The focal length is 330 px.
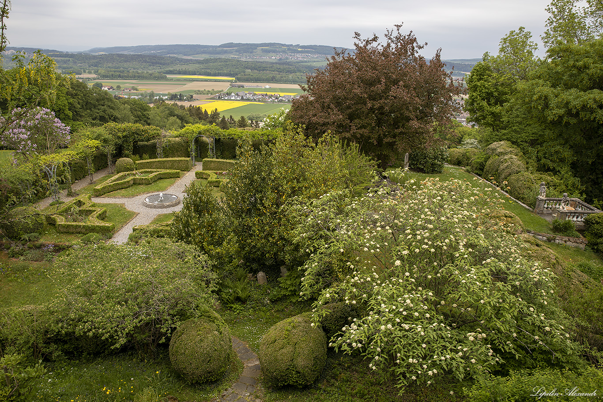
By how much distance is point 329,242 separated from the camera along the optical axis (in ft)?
29.7

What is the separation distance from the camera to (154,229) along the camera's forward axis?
14000mm

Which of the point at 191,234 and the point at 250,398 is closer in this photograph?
the point at 250,398

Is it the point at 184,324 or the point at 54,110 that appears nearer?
the point at 184,324

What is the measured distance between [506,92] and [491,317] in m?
31.0

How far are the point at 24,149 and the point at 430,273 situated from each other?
23798 millimetres

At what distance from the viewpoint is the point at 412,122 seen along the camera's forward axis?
18.2 meters

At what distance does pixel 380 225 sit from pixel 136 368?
694cm

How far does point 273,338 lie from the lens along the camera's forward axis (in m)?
7.64

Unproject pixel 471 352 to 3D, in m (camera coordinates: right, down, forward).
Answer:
(3.07, 2.73, 5.87)

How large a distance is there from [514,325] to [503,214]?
6983 mm

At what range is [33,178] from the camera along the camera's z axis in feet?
57.9

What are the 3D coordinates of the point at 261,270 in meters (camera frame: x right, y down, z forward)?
(-1.49, 2.58, 12.12)

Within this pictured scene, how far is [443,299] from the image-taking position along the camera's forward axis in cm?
729

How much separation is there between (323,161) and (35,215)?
43.4 feet

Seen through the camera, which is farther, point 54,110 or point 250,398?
point 54,110

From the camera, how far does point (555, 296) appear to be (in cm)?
760

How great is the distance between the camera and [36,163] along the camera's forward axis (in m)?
18.0

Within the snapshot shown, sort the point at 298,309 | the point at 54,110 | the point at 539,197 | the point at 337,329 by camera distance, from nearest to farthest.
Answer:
the point at 337,329
the point at 298,309
the point at 539,197
the point at 54,110

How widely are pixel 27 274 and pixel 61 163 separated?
10.9 meters

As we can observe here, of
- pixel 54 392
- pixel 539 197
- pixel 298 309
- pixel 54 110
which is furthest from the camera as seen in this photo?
pixel 54 110

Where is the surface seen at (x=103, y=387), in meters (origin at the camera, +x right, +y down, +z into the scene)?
(-4.20, 3.95, 6.88)

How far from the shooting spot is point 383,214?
328 inches
